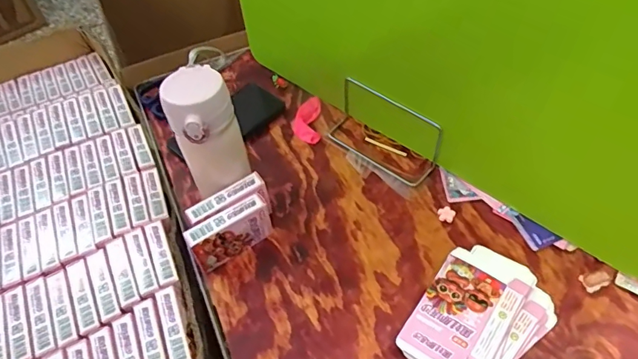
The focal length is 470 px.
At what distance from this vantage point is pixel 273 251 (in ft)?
1.825

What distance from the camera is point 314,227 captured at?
573 mm

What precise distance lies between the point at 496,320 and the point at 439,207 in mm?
153

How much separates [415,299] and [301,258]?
136 millimetres

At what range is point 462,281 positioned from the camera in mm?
499

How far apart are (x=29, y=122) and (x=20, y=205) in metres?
0.146

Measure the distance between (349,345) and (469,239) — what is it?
184mm

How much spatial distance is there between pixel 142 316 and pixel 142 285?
3.4 cm

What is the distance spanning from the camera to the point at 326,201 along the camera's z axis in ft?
1.954

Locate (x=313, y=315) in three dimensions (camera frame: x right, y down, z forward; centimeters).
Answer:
(-0.6, 14.6, 50.5)

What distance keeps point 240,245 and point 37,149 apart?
360 mm

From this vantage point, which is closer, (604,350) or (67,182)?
(604,350)

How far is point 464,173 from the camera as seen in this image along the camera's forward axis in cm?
74.8

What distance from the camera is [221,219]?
51.1 cm

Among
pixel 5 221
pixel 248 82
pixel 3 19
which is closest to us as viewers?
pixel 5 221

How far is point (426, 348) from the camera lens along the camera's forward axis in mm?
460

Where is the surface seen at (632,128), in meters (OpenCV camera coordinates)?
(0.396, -0.064, 0.591)

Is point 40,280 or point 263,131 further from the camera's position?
point 263,131

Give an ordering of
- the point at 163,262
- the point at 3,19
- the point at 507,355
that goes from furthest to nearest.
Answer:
the point at 3,19 → the point at 163,262 → the point at 507,355

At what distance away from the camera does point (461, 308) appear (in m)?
0.481

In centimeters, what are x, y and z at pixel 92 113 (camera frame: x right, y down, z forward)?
(-34.0, -9.8, 70.3)

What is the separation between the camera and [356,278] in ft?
1.729

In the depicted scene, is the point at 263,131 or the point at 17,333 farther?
the point at 263,131
